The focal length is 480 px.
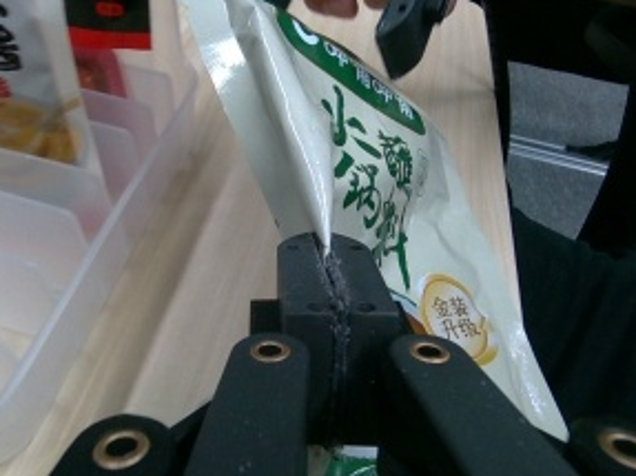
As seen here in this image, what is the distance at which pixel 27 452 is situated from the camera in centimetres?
17.9

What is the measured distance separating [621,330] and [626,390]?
4.6cm

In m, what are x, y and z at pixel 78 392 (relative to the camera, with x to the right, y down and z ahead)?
(-0.103, 0.067, 0.197)

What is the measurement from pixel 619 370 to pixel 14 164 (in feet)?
1.168

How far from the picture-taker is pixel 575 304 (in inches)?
13.66

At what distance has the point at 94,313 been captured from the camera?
211 mm

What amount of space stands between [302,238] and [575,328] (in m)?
0.294

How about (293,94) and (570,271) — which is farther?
(570,271)

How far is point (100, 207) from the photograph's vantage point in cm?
21.1

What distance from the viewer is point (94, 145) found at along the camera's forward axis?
0.212m

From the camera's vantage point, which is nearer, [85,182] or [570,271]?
[85,182]

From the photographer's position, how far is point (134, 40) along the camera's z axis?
22.2 cm

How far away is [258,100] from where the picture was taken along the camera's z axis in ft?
0.357

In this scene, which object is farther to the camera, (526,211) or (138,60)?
(526,211)

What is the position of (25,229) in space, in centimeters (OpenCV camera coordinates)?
(-12.9, -0.4, 20.1)

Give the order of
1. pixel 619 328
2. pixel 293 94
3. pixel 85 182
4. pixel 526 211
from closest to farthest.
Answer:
1. pixel 293 94
2. pixel 85 182
3. pixel 619 328
4. pixel 526 211

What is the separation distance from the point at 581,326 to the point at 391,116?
0.243 meters

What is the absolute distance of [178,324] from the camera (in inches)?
8.83

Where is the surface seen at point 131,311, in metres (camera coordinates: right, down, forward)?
(-0.090, 0.035, 0.225)

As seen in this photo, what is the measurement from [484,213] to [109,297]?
0.220 meters

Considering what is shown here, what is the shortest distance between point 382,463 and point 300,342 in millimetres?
26

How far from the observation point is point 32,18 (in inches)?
6.53

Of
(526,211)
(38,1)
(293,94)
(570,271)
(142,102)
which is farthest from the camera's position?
(526,211)
